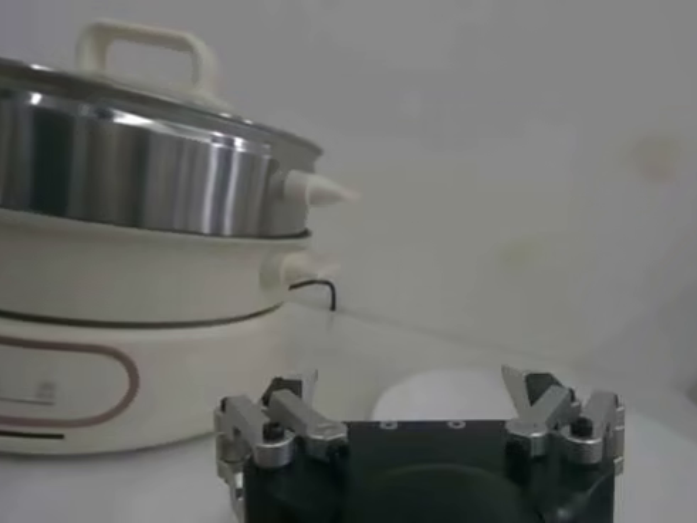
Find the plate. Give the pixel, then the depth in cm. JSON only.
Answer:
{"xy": [443, 395], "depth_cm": 45.9}

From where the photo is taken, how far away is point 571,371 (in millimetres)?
641

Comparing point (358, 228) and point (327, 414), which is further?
point (358, 228)

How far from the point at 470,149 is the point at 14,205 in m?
0.57

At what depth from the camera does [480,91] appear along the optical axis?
0.68 meters

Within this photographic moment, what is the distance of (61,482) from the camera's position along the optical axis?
0.29 m

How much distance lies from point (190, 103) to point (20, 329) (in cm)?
15.9

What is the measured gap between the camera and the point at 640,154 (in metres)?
0.63

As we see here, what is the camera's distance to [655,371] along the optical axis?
0.65m

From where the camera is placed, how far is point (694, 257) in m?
0.63

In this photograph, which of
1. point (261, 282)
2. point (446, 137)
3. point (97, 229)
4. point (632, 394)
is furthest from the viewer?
point (446, 137)

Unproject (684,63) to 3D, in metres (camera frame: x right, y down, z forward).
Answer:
(0.464, -0.274, 0.605)

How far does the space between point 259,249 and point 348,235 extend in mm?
408

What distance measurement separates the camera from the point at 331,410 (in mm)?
420

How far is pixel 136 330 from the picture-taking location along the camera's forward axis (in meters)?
0.29

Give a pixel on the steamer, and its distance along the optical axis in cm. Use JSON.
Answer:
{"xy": [117, 171], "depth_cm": 27.2}

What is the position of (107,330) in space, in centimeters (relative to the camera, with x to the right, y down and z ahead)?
(-14.1, 4.1, 28.7)

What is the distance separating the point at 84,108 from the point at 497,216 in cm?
55.3

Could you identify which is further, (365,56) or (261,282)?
(365,56)
